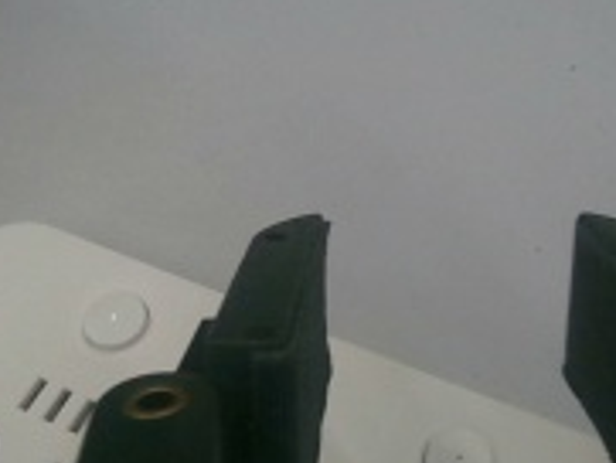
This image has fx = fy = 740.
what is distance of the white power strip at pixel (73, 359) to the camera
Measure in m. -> Close to 0.174 m.
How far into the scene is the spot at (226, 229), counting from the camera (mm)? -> Approximately 235 mm.
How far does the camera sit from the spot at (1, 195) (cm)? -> Somewhere near 24.4 cm.
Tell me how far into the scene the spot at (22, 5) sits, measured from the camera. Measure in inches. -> I'd say 11.8 in.
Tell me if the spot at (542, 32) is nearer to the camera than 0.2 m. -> no
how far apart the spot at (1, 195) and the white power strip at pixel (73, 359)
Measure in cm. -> Around 9.2 cm, point to point.
